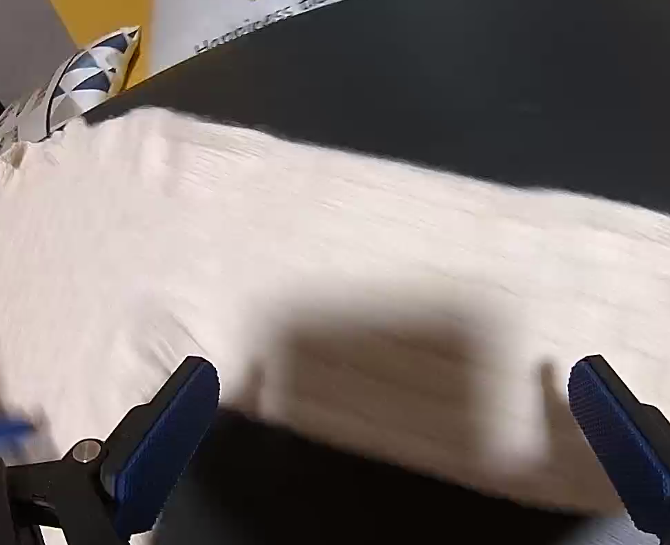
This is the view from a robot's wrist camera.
**Question:** The point at [541, 3] — depth?
**Answer:** Somewhere near 9.0 in.

**Question:** The point at [77, 358] is how far from the camera?
**Answer:** The point at [77, 358] sits about 8.7 in away.

**Question:** If you measured straight from the point at [541, 3] to the point at [275, 106] with a ruler, what would you get?
**Answer:** My estimate is 8.0 in.

**Question:** does the point at [504, 140] sit closer to the lens than the point at [183, 51] does
Write 1 for yes and 0 for no.
**Answer:** 1

**Question:** Not the pixel distance, the real one: how far is the point at [362, 356] from the point at [504, 140]?
**Answer:** About 4.9 in apart.

**Question:** Relative to the camera, is the point at [452, 130] farther off than the point at [362, 356]? Write 1 for yes and 0 for no.
**Answer:** 1

